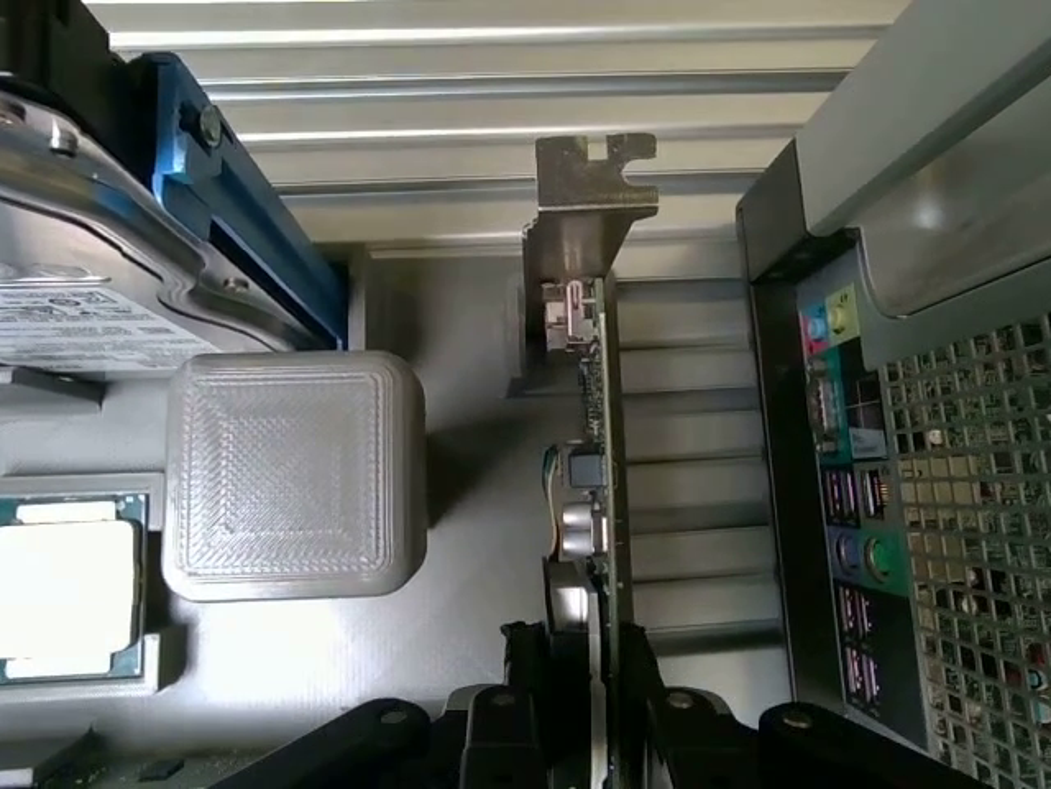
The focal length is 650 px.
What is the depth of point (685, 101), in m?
0.240
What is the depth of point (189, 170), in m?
0.090
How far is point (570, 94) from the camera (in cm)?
23.9
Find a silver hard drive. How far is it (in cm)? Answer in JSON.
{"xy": [82, 278], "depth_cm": 11.0}
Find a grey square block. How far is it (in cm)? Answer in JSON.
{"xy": [298, 479], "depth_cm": 7.2}
